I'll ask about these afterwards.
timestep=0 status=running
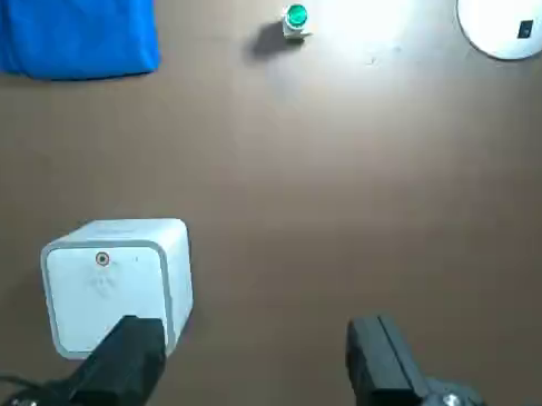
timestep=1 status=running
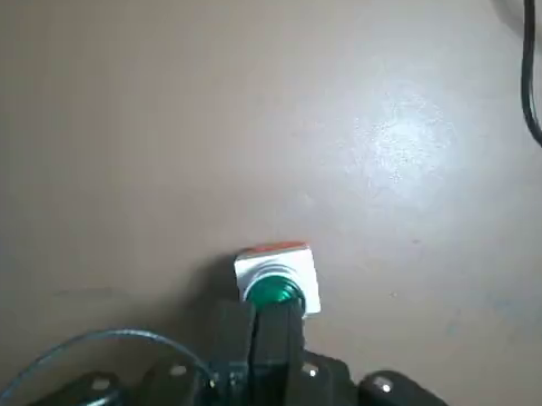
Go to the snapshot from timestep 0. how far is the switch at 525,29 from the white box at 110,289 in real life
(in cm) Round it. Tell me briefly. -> ~59 centimeters
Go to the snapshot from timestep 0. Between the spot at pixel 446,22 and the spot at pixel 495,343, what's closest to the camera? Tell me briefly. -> Closer: the spot at pixel 446,22
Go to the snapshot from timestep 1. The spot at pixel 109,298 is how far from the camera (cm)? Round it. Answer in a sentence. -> It's roughly 25 centimeters from the lens.
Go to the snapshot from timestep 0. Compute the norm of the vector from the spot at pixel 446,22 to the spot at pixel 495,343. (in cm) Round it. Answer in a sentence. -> I get 46 centimeters.
